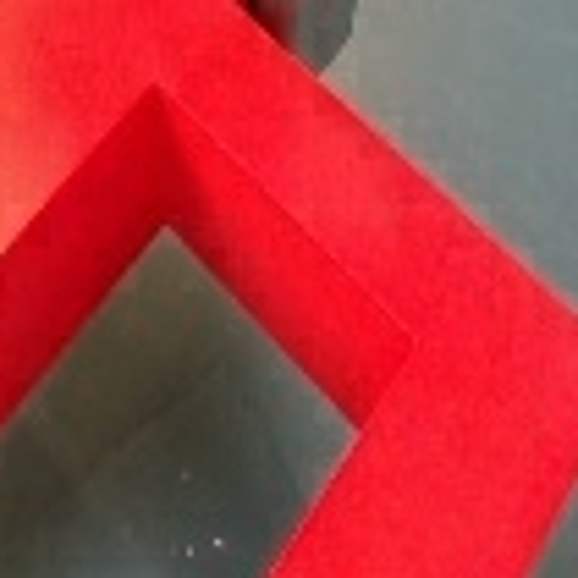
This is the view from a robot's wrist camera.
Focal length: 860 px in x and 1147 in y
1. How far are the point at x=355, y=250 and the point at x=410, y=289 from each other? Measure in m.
Roughly 0.008 meters.
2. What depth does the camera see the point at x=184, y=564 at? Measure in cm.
Roughly 17.9 centimeters from the viewpoint.
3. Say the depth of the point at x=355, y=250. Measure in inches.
It's 4.6 inches away.
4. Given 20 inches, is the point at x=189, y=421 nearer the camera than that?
Yes.
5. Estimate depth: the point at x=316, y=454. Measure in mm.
189 millimeters, roughly.
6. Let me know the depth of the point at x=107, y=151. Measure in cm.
The depth is 12.1 centimeters.
